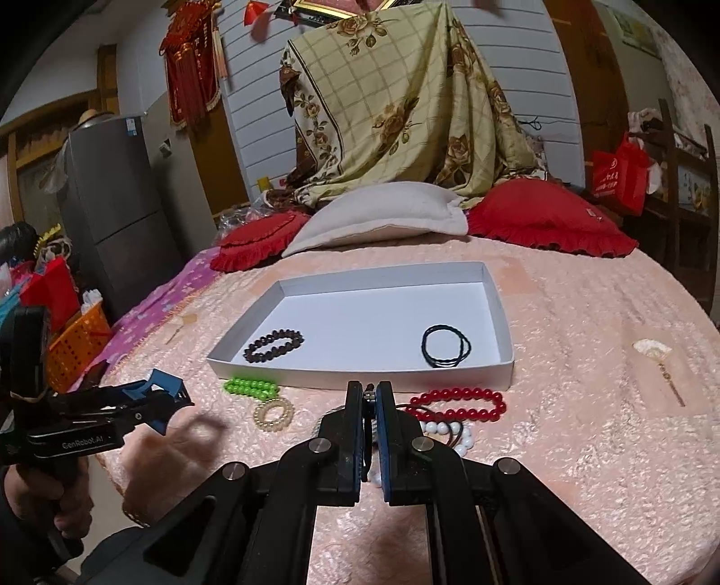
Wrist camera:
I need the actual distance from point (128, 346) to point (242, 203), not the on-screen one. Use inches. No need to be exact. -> It comes to 47 inches.
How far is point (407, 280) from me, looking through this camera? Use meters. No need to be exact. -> Around 0.40 meters.
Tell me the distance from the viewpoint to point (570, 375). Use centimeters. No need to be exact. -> 20 centimeters from the camera.
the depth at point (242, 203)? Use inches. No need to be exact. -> Somewhere near 56 inches.
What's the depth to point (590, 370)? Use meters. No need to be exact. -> 0.20 meters or so.
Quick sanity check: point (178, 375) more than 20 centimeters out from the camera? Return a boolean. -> True
